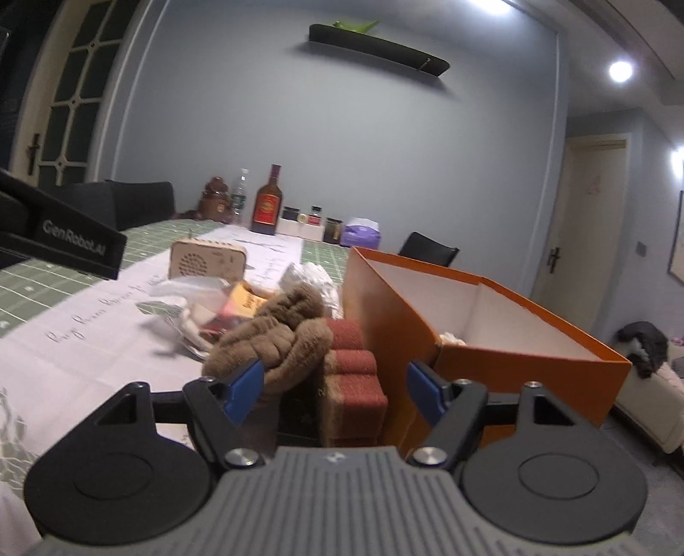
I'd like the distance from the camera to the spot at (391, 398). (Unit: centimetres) about 19.1 cm
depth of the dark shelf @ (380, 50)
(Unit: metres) about 1.061 m
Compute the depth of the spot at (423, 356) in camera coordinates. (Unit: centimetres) about 16.1 cm
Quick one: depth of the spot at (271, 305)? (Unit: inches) about 10.4 in
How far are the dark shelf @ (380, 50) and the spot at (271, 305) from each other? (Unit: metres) about 1.305 m
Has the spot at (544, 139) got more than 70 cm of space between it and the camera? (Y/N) Y
